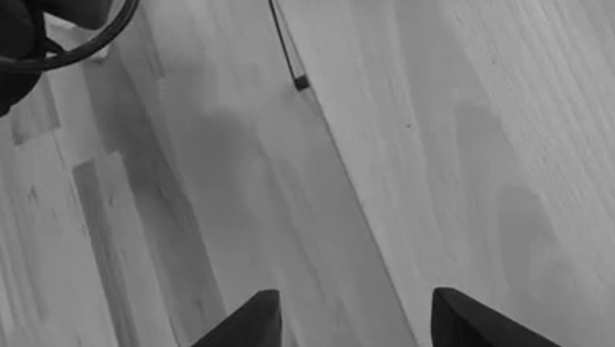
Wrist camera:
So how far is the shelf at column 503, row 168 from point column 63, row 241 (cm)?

About 34.7 cm.

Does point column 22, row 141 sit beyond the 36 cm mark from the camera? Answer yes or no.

Yes.

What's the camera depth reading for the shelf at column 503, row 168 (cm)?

About 26.6 cm.

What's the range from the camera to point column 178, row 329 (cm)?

About 40.5 cm.

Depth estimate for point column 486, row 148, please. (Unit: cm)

About 27.0 cm.

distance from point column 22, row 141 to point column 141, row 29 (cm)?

About 14.3 cm.

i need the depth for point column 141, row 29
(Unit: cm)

About 48.6 cm.

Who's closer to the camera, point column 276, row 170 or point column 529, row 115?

Point column 529, row 115.

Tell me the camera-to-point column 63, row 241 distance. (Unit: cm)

About 43.6 cm.

